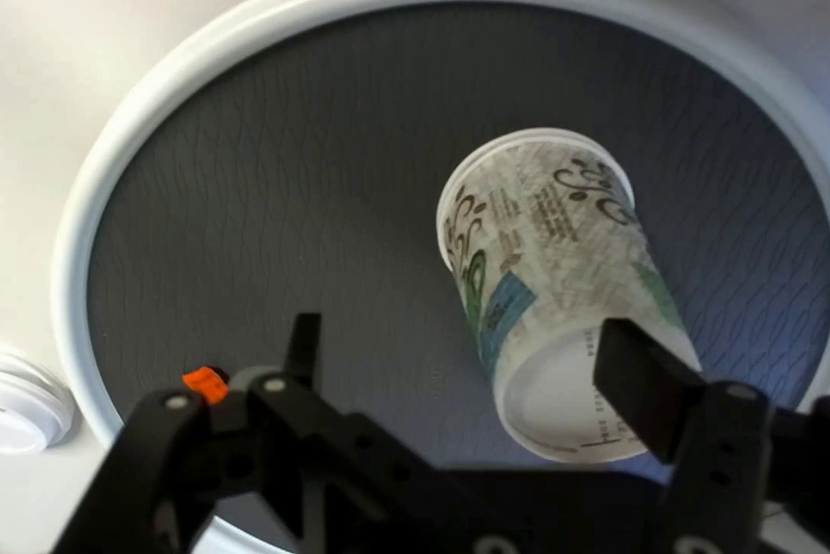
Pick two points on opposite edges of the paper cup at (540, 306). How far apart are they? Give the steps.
Actual size: about 6.4 cm
Edge pixels: (472, 332), (654, 264)
Apparent size = sqrt((654 - 472)^2 + (332 - 264)^2) = 194 px
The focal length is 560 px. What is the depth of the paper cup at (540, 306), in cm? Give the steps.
Depth = focal length * actual size / apparent size = 560 * 6.4 / 194 = 18.5 cm
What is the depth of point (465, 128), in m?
0.256
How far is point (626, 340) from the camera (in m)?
0.144
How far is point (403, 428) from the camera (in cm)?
36.8
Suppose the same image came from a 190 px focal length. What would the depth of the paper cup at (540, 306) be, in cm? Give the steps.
Depth = focal length * actual size / apparent size = 190 * 6.4 / 194 = 6.3 cm
